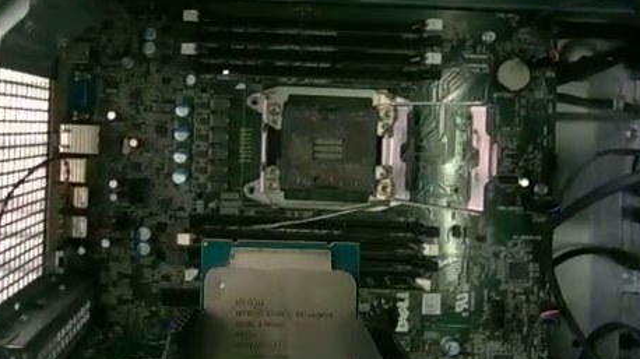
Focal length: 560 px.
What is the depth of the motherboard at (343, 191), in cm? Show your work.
Actual size: about 30.3 cm
Opposite edges: (55, 179), (551, 200)
Apparent size = sqrt((551 - 55)^2 + (200 - 179)^2) = 496 px
Distance = focal length * actual size / apparent size = 560 * 30.3 / 496 = 34.2 cm
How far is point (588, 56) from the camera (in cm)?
35.9
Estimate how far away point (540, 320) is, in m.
0.329
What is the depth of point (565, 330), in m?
0.354
